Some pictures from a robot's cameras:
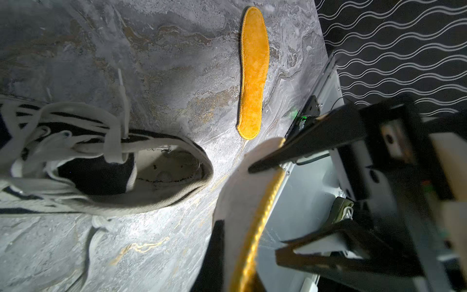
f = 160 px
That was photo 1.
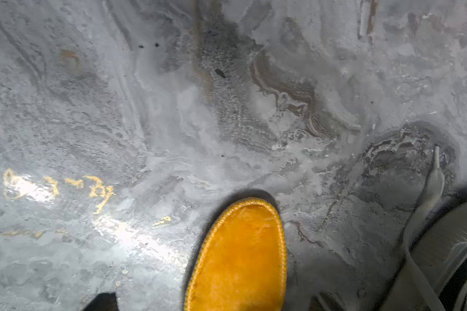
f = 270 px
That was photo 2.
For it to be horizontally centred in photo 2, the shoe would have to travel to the left.
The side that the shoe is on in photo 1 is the left.
